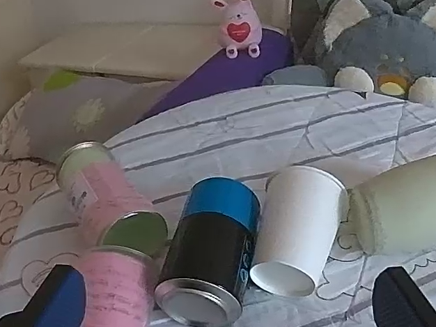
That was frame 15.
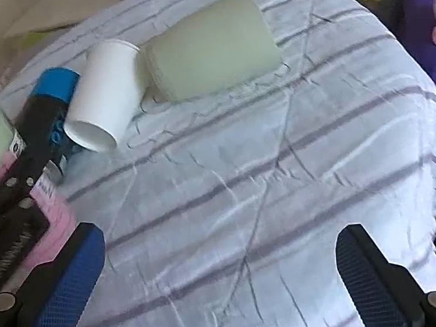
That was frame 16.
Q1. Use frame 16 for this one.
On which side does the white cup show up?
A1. Left.

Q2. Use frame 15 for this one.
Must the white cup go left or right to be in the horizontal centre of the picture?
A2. Left.

